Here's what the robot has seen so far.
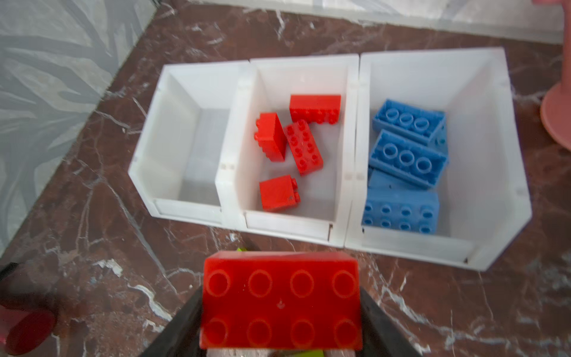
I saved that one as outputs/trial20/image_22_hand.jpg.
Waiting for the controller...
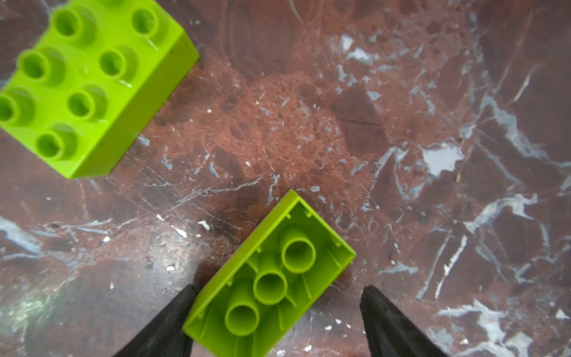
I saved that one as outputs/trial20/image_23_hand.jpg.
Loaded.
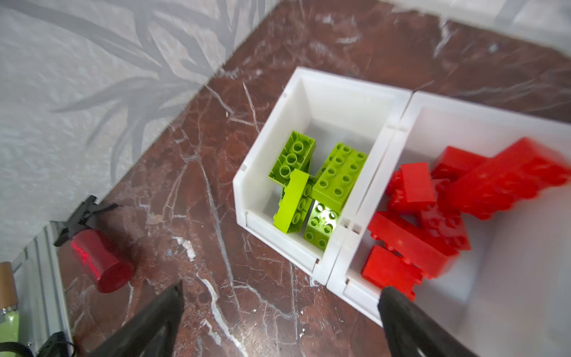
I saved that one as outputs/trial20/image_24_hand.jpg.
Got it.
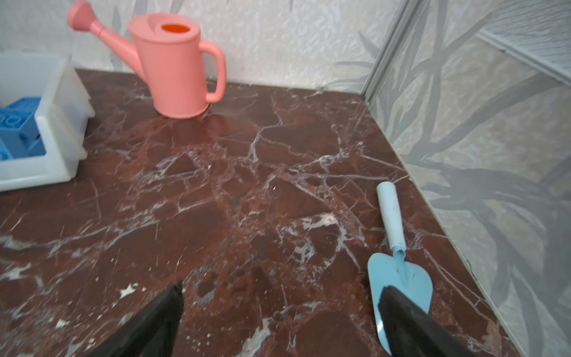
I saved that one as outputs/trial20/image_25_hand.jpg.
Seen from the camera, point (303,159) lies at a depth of 0.34 m.
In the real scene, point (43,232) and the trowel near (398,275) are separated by 0.39 m, point to point.
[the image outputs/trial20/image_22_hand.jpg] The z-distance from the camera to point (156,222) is 0.30 m.
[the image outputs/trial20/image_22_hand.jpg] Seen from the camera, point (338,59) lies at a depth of 0.21 m.
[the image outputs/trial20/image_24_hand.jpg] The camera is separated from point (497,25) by 0.25 m.
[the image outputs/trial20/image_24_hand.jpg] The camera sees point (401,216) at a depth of 0.21 m.
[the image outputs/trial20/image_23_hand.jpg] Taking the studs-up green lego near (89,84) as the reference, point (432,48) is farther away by 0.03 m.
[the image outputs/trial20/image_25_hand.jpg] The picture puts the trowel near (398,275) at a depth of 0.22 m.
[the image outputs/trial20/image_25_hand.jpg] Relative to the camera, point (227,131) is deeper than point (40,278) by 0.16 m.
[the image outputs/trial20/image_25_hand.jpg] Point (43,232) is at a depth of 0.22 m.
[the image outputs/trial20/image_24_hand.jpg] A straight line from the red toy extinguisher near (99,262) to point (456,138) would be 0.46 m long.
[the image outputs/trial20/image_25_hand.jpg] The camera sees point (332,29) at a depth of 0.44 m.
